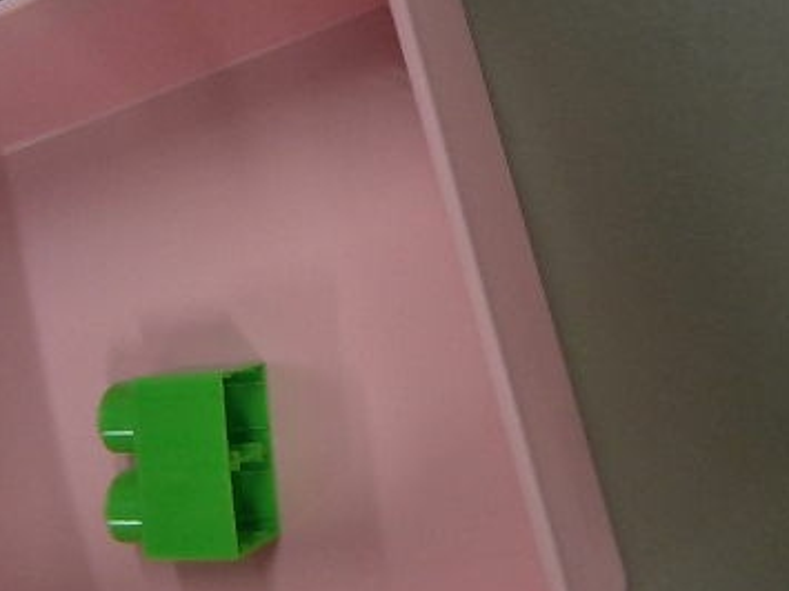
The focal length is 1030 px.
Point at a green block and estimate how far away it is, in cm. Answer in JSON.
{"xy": [194, 501], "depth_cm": 35.4}
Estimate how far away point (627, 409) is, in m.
0.337
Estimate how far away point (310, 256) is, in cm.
37.9
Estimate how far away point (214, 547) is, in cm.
35.1
